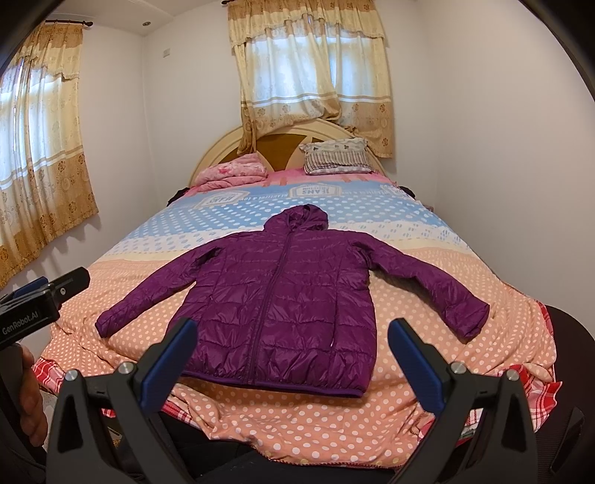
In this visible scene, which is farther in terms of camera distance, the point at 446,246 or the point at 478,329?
the point at 446,246

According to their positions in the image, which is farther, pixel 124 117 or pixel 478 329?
pixel 124 117

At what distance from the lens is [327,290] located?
18.81 inches

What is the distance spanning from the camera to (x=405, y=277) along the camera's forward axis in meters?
0.46

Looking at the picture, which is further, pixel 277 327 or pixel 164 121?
pixel 164 121

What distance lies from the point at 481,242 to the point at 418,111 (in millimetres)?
1298

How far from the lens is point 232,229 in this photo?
873mm

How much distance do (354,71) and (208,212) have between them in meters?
1.78

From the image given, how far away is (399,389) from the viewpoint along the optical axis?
1.005 feet

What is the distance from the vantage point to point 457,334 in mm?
333

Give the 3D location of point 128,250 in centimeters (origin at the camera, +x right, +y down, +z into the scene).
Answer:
(-72.1, -2.1, 83.2)

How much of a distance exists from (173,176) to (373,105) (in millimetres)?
2141

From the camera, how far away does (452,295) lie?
391 mm

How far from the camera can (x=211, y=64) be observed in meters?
1.55

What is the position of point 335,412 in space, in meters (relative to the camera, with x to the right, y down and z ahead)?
(0.077, 0.269, 0.318)

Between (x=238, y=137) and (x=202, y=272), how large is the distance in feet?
5.73

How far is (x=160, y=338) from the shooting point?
41.4 cm

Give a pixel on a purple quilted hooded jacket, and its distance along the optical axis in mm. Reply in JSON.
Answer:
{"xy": [282, 293], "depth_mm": 472}
